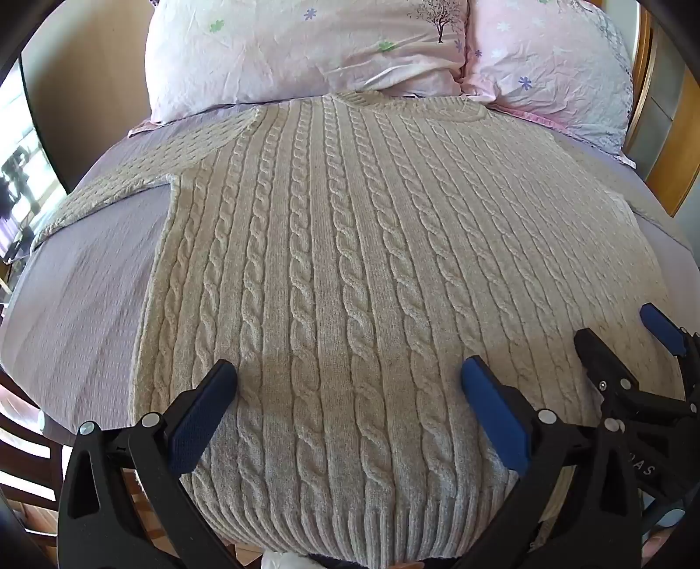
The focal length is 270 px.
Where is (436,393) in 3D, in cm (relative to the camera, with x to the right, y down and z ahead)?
(3.7, 4.6, 10.5)

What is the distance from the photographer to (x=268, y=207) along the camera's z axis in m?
0.171

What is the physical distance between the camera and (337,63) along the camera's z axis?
277 millimetres

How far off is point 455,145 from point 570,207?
5.15 inches

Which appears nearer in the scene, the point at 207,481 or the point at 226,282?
the point at 207,481

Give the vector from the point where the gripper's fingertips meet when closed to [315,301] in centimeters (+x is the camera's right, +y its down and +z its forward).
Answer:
(-1.6, -2.7, 0.1)

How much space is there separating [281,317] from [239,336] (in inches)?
0.91

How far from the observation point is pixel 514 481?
7.8 cm

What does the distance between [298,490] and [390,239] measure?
136 mm

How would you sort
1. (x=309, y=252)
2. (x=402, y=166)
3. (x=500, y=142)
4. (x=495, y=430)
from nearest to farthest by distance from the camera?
(x=495, y=430) < (x=309, y=252) < (x=402, y=166) < (x=500, y=142)

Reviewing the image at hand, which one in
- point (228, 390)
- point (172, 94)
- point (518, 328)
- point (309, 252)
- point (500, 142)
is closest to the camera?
point (228, 390)

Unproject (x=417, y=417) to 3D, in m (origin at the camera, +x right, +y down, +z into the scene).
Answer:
(0.028, 0.055, 0.100)

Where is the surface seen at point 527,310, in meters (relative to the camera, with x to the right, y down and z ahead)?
(0.099, 0.014, 0.126)

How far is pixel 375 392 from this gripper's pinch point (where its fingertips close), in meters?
0.029

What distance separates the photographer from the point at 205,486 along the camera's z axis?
0.259ft

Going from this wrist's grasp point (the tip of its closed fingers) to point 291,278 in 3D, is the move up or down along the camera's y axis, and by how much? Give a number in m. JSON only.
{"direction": "up", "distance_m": 0.038}

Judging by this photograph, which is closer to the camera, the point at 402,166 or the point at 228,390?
the point at 228,390

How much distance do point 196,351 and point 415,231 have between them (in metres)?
0.138

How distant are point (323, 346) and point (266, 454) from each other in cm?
5.5

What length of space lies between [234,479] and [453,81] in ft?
1.626

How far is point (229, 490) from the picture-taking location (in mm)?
80

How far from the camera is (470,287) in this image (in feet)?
0.442

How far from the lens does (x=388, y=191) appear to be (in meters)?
0.181

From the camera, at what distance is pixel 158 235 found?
16.8 cm

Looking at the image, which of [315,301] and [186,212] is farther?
[186,212]

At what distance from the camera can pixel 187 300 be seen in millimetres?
129

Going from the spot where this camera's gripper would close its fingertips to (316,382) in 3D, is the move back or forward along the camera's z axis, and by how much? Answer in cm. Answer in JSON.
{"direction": "back", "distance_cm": 2.2}
